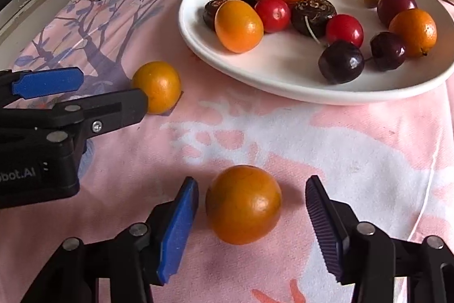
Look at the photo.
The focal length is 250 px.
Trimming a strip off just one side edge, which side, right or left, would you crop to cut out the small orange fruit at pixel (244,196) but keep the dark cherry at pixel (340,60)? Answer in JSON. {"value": "left"}
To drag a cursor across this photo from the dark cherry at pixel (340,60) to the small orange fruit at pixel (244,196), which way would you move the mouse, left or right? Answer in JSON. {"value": "left"}
